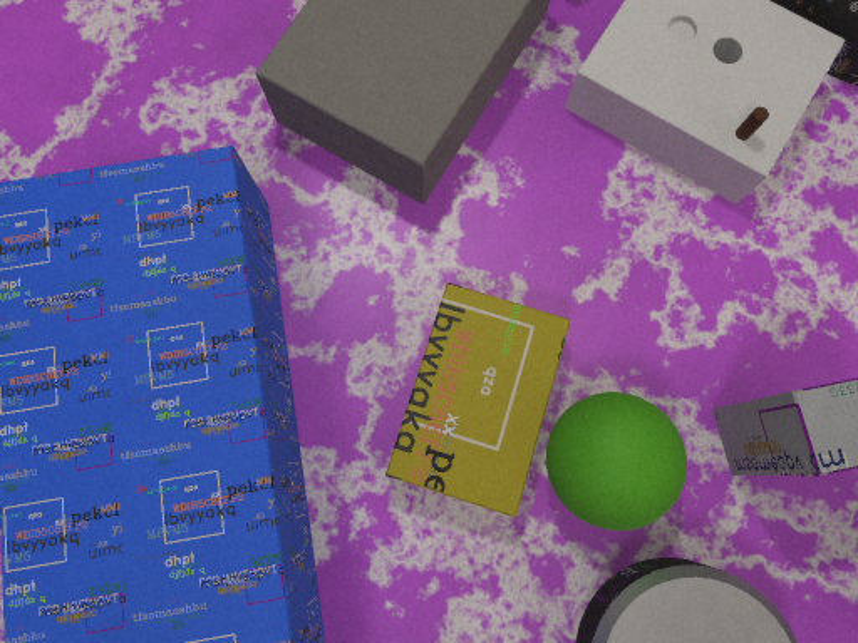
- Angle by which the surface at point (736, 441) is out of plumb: 0 deg
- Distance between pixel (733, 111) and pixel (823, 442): 15.8 centimeters
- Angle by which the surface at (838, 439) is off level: 0 deg
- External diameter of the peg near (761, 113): 0.7 centimeters
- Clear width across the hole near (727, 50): 1.4 centimeters
